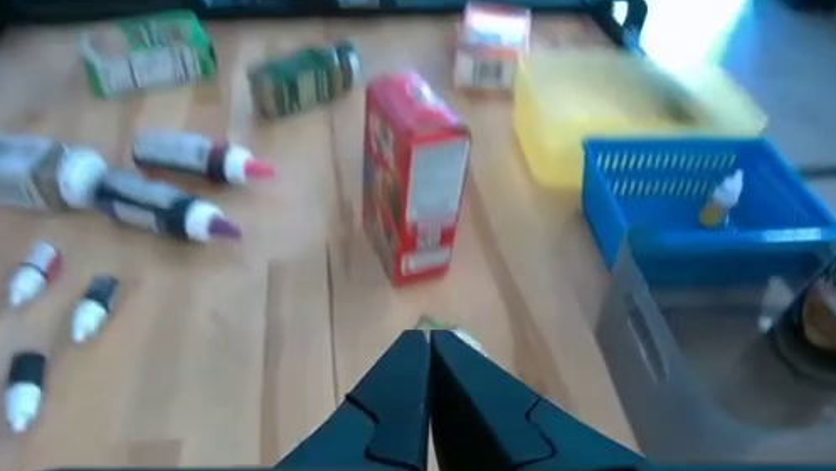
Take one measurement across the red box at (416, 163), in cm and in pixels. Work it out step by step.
Physical span ~ 13.5 cm
Endpoints: (413, 280), (419, 77)
Span in pixels = sqrt((419 - 413)**2 + (280 - 77)**2) = 203 px
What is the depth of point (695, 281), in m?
0.380
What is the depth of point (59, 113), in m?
0.528
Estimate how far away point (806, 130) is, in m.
2.089
